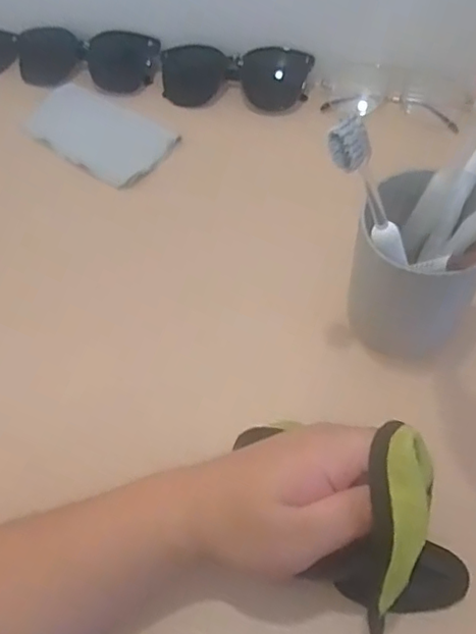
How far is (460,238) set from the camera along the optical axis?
361 mm

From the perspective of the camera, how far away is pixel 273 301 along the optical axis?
0.56m

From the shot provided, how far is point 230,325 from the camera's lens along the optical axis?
56.0cm

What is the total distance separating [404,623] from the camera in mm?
325

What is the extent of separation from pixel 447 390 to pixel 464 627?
0.462 ft

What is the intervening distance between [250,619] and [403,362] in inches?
7.56

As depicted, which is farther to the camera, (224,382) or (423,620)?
(224,382)

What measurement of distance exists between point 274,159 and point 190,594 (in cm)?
36.9

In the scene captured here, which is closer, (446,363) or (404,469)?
(404,469)

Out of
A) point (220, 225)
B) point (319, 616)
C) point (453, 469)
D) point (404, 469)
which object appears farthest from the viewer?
point (220, 225)

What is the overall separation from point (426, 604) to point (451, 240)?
0.706 ft

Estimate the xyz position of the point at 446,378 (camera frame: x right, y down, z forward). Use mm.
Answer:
(141, 41, 393)

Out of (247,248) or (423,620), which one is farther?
(247,248)

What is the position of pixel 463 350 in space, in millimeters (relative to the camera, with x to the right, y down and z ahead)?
(154, 22, 399)

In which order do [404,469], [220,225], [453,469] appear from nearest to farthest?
[404,469] → [453,469] → [220,225]

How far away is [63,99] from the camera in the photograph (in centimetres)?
56.0

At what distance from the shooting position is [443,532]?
0.35 m

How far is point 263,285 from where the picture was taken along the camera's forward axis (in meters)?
0.56

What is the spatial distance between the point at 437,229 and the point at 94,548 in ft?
0.89

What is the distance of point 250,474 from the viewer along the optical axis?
279mm

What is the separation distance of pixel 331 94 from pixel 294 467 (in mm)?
391

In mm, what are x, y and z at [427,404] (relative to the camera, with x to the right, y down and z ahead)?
(127, 58, 388)

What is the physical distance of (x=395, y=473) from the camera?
257 millimetres
